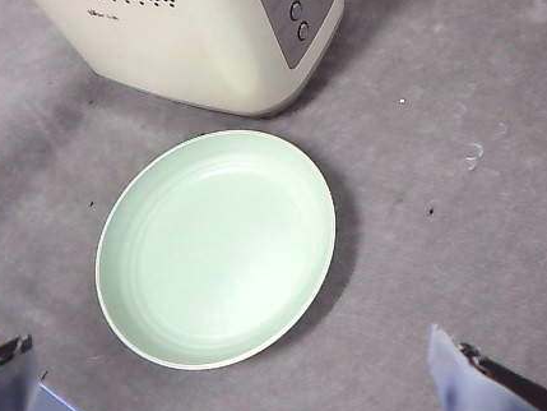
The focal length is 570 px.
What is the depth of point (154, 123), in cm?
54.7
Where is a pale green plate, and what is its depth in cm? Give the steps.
Position in the image: (217, 243)
Opposite edges: (123, 342), (308, 157)
Apparent size = √((308 − 123)² + (342 − 157)²) = 262 px
Actual size ≈ 19.8 cm
Depth = focal length × actual size / apparent size = 570 × 19.8 / 262 = 43.1 cm
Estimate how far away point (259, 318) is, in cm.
41.7
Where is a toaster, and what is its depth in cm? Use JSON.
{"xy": [211, 22], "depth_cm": 38.7}
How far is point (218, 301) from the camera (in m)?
0.438
